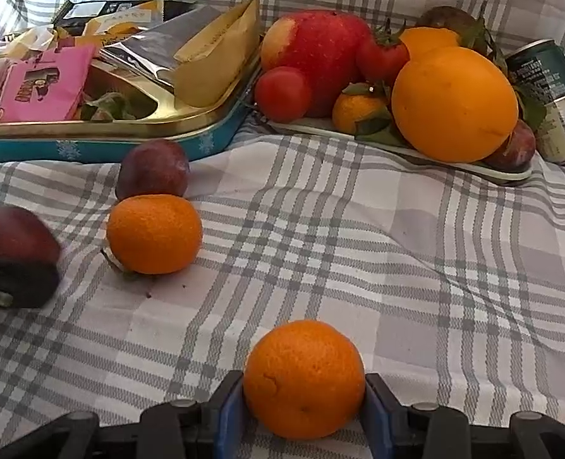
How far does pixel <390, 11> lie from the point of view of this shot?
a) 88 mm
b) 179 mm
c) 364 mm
c) 364 mm
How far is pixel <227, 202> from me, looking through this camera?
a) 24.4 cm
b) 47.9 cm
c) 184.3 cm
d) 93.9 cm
a) 24.4 cm
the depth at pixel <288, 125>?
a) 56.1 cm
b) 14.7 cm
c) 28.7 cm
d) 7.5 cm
c) 28.7 cm
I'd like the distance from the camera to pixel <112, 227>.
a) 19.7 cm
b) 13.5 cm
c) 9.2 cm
a) 19.7 cm
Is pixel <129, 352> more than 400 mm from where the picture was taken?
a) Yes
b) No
b) No
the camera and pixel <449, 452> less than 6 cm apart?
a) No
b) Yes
a) No
